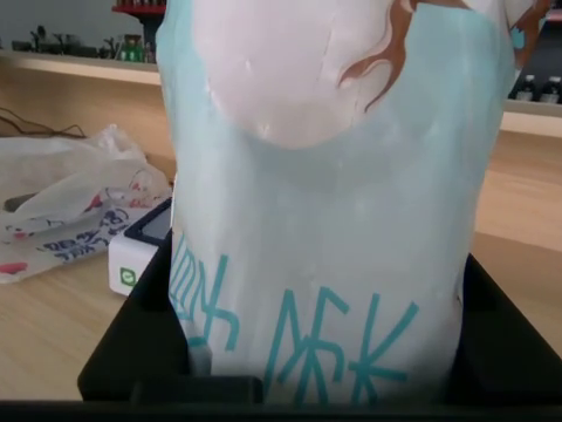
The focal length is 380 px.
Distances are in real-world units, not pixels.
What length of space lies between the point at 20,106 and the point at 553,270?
3.962 ft

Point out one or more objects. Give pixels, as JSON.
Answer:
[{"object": "pack", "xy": [327, 211]}]

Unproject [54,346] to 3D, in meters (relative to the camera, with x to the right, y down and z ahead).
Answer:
(-0.201, 0.120, 0.336)

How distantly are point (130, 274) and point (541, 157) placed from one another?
0.49 metres

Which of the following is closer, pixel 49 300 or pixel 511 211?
pixel 49 300

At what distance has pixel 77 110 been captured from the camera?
2.928 feet

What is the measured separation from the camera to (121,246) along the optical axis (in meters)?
0.36

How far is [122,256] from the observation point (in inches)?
14.07

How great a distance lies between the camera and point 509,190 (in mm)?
508

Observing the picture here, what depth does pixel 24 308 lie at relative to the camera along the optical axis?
1.239 feet

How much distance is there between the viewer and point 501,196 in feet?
1.69

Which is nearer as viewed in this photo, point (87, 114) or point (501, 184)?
point (501, 184)

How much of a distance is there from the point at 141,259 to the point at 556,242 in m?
0.51

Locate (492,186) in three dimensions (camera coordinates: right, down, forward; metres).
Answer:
(0.283, -0.032, 0.518)

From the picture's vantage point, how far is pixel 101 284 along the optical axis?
1.372 feet

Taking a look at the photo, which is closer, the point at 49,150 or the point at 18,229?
the point at 18,229

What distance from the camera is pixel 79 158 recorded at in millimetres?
570

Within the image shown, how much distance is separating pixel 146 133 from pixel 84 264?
0.43 m
